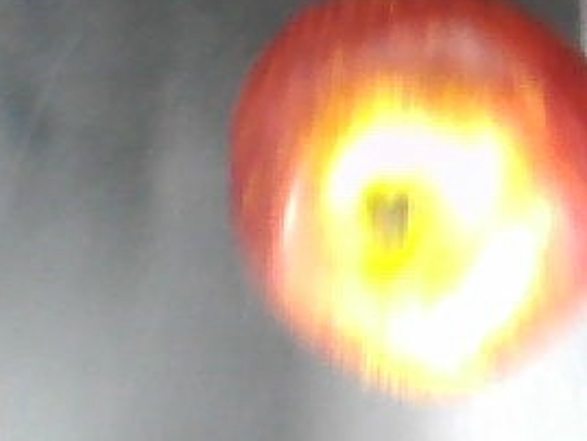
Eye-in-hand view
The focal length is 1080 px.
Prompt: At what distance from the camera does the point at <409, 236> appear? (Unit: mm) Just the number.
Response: 179

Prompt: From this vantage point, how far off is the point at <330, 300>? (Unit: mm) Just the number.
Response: 187

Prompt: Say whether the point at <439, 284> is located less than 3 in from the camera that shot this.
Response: nope

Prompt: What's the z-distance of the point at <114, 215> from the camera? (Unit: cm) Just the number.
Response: 26.8

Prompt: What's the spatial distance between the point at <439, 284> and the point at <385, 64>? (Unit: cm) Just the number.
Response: 3.8

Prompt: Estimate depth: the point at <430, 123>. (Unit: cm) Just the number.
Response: 17.5

